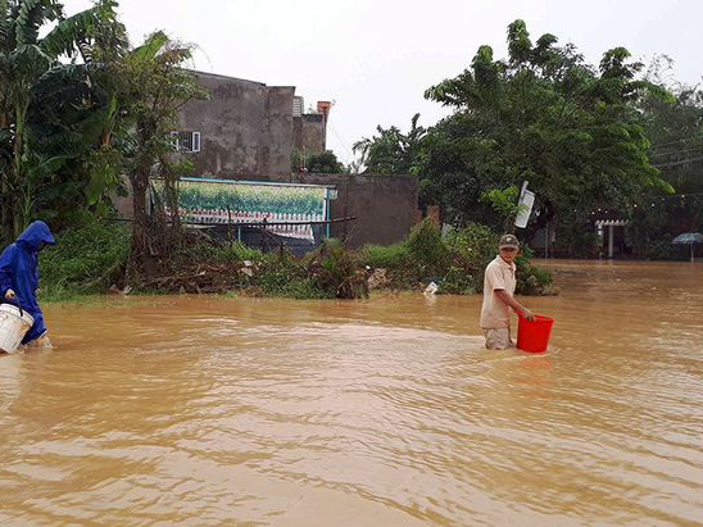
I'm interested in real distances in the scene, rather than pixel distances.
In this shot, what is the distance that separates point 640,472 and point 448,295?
39.7ft

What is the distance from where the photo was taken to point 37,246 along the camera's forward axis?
6885 millimetres

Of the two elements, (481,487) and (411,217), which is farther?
(411,217)

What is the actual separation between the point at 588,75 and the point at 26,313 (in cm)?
2250

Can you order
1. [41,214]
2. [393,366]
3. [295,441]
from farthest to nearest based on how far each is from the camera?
[41,214] > [393,366] > [295,441]

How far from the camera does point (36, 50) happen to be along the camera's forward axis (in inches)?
492

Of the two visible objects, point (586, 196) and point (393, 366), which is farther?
point (586, 196)

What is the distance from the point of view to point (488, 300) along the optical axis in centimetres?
696

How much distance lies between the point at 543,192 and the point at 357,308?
8142mm

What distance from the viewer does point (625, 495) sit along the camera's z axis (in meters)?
3.19

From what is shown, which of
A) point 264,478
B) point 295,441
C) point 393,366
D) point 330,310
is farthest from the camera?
point 330,310

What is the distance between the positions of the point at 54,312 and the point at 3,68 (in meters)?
5.94

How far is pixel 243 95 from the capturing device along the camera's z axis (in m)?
24.1

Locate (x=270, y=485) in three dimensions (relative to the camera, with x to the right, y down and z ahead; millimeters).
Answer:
(-388, 1054, 3157)

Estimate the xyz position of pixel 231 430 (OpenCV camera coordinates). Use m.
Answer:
(-0.73, 1.01, 4.03)

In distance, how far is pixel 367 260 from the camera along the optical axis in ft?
53.6

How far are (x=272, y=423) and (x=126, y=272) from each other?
10329 millimetres

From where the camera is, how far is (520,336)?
7117 mm

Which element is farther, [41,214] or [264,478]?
[41,214]

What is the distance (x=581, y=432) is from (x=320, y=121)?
129ft

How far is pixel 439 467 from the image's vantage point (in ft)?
11.6

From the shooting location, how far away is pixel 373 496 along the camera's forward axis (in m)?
3.06

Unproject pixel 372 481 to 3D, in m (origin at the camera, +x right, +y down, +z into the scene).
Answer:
(0.10, 1.06, 3.25)
